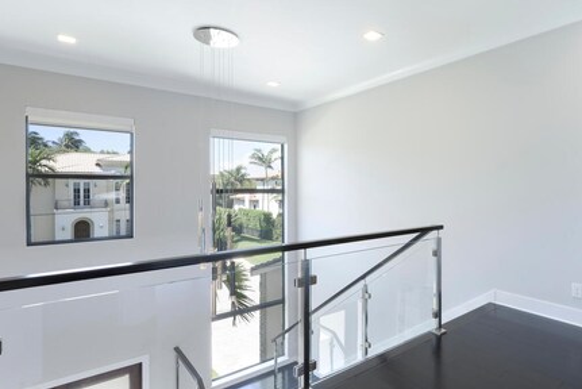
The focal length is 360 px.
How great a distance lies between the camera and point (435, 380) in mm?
2185

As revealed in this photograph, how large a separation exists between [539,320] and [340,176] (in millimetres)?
3295

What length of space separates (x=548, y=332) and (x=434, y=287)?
99cm

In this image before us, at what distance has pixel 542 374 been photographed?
212 centimetres

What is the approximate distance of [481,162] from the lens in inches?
136

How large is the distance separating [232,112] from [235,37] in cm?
223

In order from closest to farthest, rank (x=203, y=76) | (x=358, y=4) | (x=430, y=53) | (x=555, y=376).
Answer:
(x=555, y=376) → (x=358, y=4) → (x=430, y=53) → (x=203, y=76)

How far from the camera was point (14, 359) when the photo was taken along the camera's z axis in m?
1.84

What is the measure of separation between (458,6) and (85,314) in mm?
3357

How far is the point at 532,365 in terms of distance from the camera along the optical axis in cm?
224

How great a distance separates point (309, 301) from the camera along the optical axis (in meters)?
2.31

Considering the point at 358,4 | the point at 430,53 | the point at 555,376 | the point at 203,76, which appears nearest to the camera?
the point at 555,376

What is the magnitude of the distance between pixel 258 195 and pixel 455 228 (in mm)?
3410

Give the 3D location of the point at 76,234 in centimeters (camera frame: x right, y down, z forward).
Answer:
(-251, 48, 476)

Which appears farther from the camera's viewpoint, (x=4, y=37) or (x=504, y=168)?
(x=4, y=37)

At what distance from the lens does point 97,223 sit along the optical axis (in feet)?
15.9

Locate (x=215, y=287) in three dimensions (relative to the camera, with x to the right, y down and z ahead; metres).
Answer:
(-0.49, 0.63, 2.56)

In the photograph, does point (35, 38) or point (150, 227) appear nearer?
point (35, 38)

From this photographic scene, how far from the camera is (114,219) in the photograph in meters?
4.92

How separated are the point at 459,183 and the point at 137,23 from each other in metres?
3.55

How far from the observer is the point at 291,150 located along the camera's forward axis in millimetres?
6458

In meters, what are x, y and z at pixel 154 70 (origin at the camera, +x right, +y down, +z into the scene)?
(-1.67, -1.57, 4.83)
